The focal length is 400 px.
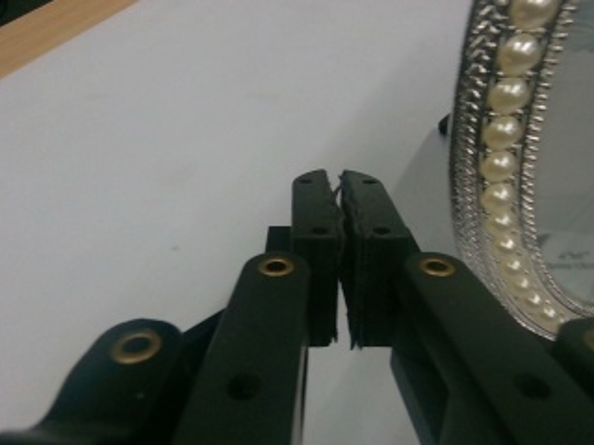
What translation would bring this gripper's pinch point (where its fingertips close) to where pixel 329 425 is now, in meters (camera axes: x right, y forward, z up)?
(0.002, 0.018, -0.068)

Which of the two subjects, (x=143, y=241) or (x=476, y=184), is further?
(x=143, y=241)

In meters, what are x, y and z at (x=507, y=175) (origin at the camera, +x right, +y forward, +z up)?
(0.051, 0.095, 0.011)

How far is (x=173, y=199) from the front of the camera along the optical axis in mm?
180

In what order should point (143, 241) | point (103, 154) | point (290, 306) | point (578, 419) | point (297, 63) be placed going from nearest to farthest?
point (578, 419), point (290, 306), point (143, 241), point (103, 154), point (297, 63)

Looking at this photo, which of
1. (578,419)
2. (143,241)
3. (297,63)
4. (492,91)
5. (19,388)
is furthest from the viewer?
(297,63)

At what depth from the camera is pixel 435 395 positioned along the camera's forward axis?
0.064 meters

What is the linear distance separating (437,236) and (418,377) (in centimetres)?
10.3

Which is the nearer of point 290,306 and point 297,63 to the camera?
point 290,306

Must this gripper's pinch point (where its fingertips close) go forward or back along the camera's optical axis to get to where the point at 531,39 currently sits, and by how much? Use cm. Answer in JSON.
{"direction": "back", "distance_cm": 2.6}

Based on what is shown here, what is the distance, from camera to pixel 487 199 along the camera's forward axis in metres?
0.098

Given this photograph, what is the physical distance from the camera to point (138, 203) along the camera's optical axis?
0.180 m

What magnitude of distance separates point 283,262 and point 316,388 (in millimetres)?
73

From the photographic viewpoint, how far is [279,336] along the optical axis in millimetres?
60

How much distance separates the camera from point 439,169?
0.604 feet

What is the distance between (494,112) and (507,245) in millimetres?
35

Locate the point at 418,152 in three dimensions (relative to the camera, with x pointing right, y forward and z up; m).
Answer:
(0.058, 0.190, 0.033)

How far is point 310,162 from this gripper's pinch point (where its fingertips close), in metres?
0.086

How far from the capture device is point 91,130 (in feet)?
0.686

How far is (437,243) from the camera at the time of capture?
0.528ft

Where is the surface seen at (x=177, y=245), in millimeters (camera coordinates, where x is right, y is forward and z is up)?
(-49, 166, -9)

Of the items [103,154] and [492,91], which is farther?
[103,154]

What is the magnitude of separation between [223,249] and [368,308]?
0.306ft

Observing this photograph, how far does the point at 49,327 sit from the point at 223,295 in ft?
0.210

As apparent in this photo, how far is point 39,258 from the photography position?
0.544 feet

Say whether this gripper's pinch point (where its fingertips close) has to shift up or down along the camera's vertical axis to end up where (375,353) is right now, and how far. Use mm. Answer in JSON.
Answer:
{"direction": "down", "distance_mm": 50}

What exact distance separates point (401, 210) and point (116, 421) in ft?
0.470
